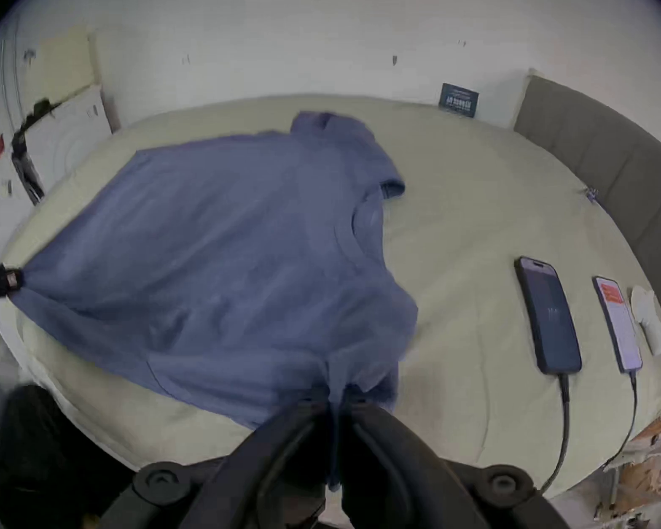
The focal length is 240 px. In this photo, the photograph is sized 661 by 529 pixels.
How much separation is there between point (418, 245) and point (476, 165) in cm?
30.2

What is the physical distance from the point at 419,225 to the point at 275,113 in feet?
1.924

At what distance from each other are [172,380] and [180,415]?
3.1 cm

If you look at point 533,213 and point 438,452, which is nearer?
point 438,452

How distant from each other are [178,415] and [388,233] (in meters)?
0.273

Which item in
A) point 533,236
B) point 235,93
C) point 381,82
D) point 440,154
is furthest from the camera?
point 235,93

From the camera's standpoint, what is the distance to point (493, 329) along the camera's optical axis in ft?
0.623

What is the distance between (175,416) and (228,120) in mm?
741

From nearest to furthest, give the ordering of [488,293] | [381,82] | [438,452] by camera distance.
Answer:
[438,452], [488,293], [381,82]

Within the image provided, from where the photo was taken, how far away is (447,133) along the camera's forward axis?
0.533 meters

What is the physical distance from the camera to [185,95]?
91.1cm

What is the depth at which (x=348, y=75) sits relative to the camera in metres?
0.838

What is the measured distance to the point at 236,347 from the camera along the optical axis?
0.158 metres

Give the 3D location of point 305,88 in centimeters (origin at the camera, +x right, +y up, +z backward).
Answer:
(-11.8, 79.3, -89.8)

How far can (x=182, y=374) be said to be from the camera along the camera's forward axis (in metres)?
0.146

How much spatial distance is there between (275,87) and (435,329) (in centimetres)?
117.4

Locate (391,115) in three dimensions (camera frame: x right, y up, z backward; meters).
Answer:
(0.177, 0.445, -0.615)

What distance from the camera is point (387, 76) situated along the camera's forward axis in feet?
2.684

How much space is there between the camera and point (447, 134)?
524mm

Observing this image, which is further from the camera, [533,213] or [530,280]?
[533,213]

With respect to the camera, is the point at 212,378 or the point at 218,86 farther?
the point at 218,86

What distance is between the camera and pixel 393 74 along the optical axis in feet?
2.637

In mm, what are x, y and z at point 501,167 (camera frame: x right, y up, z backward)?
(365, 217, -408)
